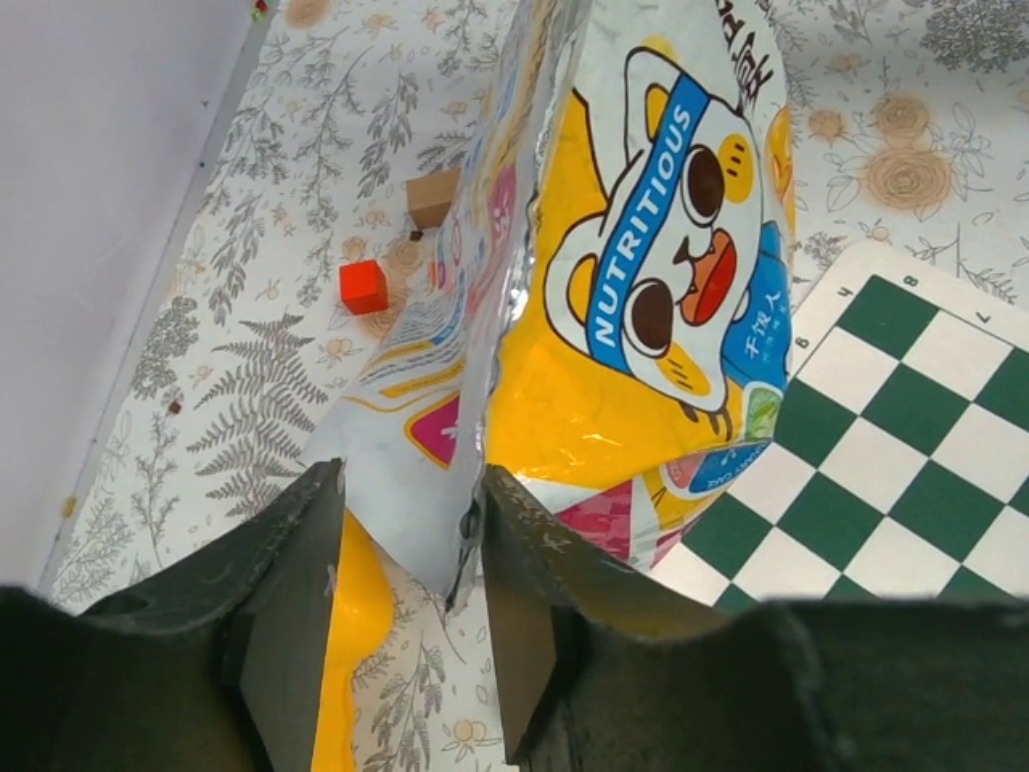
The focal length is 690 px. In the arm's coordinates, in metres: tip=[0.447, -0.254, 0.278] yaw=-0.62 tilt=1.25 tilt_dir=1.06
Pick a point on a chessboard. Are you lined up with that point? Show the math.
Chessboard: at (914, 494)
Where the gripper would land if it went straight down: (435, 500)
Gap right in the image ≈ 0.184 m
Gap up in the image ≈ 0.039 m
Image right, in the arm's axes = (cos(yaw), sin(yaw)) = (cos(-0.62), sin(-0.62)) = (0.814, -0.581)
Image up, in the arm's axes = (-sin(yaw), cos(yaw)) = (0.581, 0.814)
Move = gap right × image right + gap up × image up = 0.184 × (0.814, -0.581) + 0.039 × (0.581, 0.814) = (0.172, -0.075) m
New position = tip + move = (0.447, -0.254) + (0.172, -0.075) = (0.619, -0.329) m
Distance to move = √(0.172² + (-0.075)²) = 0.188 m
Lined up (within 0.02 m)? 0.188 ≥ 0.02, so no
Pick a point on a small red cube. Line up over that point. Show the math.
Small red cube: at (360, 274)
Where the gripper would land if it went straight down: (435, 500)
Gap right in the image ≈ -0.105 m
Gap up in the image ≈ 0.193 m
Image right, in the arm's axes = (cos(yaw), sin(yaw)) = (cos(-0.62), sin(-0.62)) = (0.814, -0.581)
Image up, in the arm's axes = (-sin(yaw), cos(yaw)) = (0.581, 0.814)
Move = gap right × image right + gap up × image up = -0.105 × (0.814, -0.581) + 0.193 × (0.581, 0.814) = (0.027, 0.218) m
New position = tip + move = (0.447, -0.254) + (0.027, 0.218) = (0.474, -0.036) m
Distance to move = √(0.027² + 0.218²) = 0.220 m
Lined up before moving (within 0.02 m)? 0.220 ≥ 0.02, so no
